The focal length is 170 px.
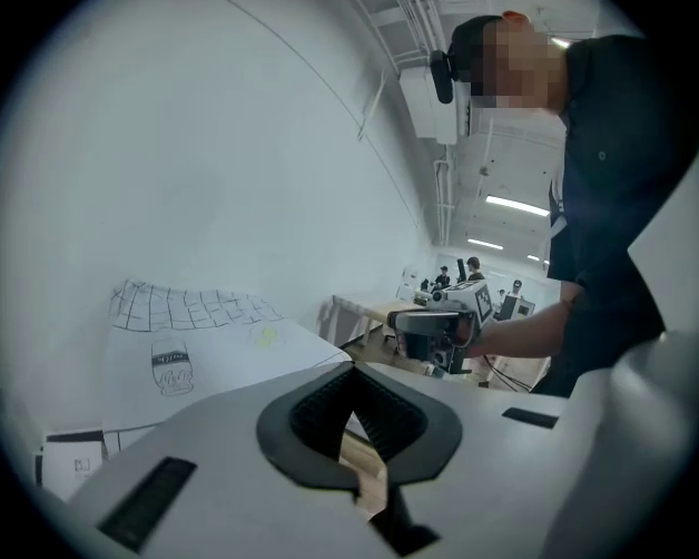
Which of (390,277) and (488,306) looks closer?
(488,306)

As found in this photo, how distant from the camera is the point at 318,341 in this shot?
0.574m

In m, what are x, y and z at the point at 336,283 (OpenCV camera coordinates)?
(-0.112, 0.034, 1.464)

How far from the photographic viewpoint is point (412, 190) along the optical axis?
2571 mm

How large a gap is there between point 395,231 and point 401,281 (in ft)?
4.212

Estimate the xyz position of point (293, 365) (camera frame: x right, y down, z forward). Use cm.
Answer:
(-14.8, 22.7, 40.2)

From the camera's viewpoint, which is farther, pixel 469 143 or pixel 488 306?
pixel 469 143

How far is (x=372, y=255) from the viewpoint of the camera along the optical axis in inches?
75.18

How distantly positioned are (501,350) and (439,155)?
12.151 ft

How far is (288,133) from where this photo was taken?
0.693m

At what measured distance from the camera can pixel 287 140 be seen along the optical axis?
708 mm

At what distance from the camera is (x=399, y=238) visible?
254.2 cm

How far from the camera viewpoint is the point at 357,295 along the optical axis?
1533mm

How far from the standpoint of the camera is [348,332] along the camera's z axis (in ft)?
6.325

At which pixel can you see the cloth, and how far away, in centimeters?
[206,350], 33.2 centimeters

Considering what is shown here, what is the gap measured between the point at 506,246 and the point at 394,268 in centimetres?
489.9

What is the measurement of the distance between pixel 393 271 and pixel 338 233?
5.423 feet

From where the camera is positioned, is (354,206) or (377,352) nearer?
(354,206)
